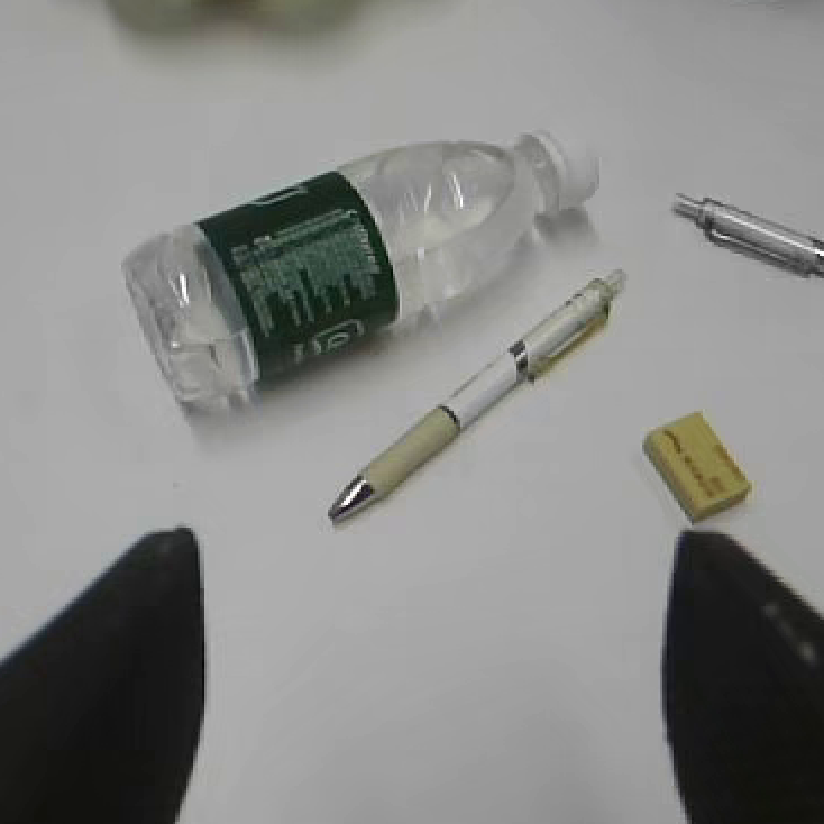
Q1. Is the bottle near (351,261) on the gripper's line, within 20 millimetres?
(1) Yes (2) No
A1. (2)

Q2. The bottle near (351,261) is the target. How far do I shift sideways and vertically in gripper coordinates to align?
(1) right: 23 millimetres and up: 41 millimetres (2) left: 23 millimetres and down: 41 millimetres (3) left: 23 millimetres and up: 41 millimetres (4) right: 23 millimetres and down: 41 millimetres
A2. (2)

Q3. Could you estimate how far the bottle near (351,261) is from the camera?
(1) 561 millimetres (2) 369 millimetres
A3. (2)

